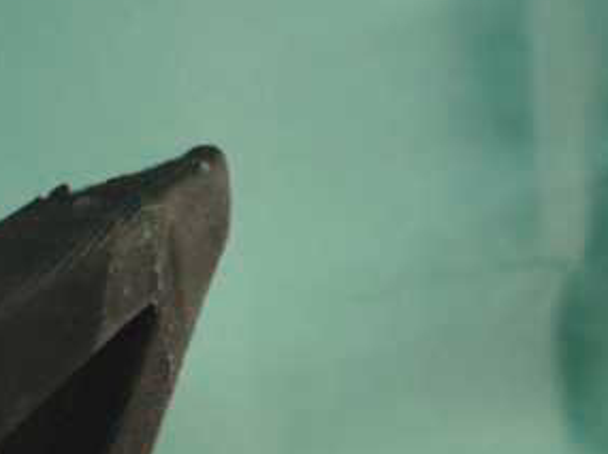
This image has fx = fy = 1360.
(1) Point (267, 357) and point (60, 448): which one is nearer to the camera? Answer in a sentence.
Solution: Measured from the camera, the closer of point (267, 357) and point (60, 448) is point (60, 448).
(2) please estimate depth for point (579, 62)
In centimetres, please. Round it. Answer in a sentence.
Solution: The image puts point (579, 62) at a depth of 38 centimeters.
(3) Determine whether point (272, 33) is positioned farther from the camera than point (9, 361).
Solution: yes
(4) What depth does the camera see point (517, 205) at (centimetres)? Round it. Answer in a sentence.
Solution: The distance from the camera to point (517, 205) is 41 centimeters.
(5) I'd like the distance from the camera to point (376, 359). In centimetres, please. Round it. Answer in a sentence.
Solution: Point (376, 359) lies at roughly 43 centimeters from the camera.
